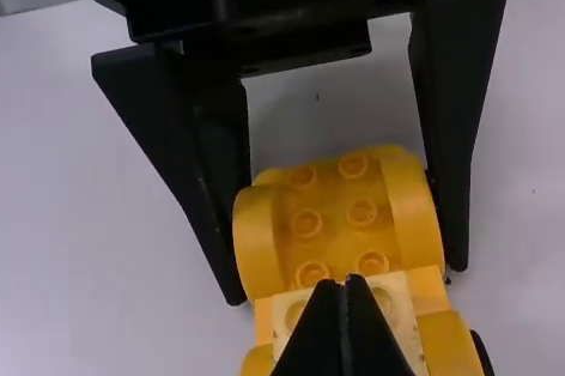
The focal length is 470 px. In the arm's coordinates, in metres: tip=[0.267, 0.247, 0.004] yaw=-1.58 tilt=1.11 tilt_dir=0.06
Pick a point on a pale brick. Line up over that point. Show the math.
Pale brick: pixel (402, 299)
Spot straight below the gripper: (366, 354)
Gap right in the image ≈ 0.012 m
Gap up in the image ≈ 0.004 m
Image right, in the arm's axes = (cos(yaw), sin(yaw)) = (cos(-1.58), sin(-1.58)) = (-0.009, -1.000)
Image up, in the arm's axes = (-sin(yaw), cos(yaw)) = (1.000, -0.009)
Move = gap right × image right + gap up × image up = 0.012 × (-0.009, -1.000) + 0.004 × (1.000, -0.009) = (0.004, -0.012) m
New position = tip + move = (0.267, 0.247) + (0.004, -0.012) = (0.271, 0.235) m
Distance to move = √(0.004² + (-0.012)²) = 0.013 m
Lined up before moving (within 0.02 m)? 0.013 < 0.02, so yes
